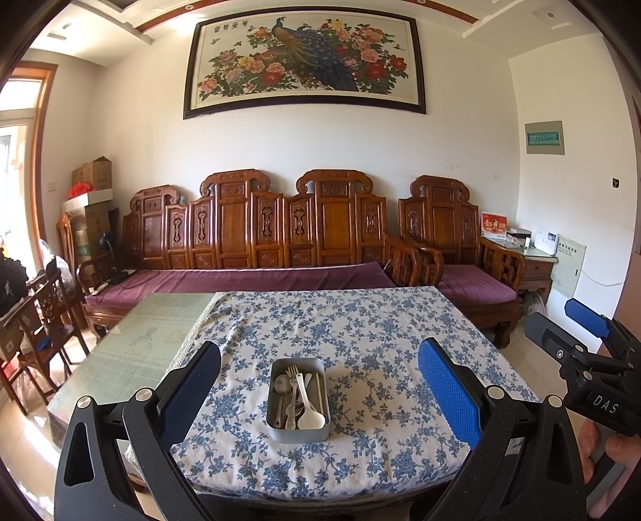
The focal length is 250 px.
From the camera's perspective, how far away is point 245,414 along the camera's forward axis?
46.0cm

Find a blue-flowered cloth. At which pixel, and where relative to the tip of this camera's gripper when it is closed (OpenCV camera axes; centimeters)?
(360, 332), offset (13.0, 15.6, 63.2)

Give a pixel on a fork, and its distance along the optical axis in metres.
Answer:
(292, 370), 0.574 metres

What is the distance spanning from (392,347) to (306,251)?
3.554ft

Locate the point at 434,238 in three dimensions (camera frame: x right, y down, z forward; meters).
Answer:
(0.843, -0.251, 1.668)

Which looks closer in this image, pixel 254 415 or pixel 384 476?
pixel 384 476

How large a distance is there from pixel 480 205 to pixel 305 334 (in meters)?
1.831

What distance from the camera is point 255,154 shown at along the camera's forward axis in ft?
5.084

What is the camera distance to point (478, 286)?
123.8 centimetres

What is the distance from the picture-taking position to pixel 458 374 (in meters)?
0.080

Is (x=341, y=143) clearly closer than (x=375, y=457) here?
No

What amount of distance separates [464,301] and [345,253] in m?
0.843

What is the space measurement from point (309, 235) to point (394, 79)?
4.466ft

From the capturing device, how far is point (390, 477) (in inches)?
12.40

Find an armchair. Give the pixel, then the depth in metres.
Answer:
[460,261], 1.684 metres

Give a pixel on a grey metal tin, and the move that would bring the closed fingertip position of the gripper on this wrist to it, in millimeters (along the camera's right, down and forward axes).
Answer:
(298, 432), offset (-39, 258, 252)

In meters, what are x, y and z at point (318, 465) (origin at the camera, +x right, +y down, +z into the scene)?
(-0.003, 0.352, 0.349)

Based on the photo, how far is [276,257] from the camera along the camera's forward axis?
1.657 meters

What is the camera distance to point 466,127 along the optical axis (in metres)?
1.473

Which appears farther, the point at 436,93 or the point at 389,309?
the point at 436,93

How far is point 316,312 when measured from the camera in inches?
34.62
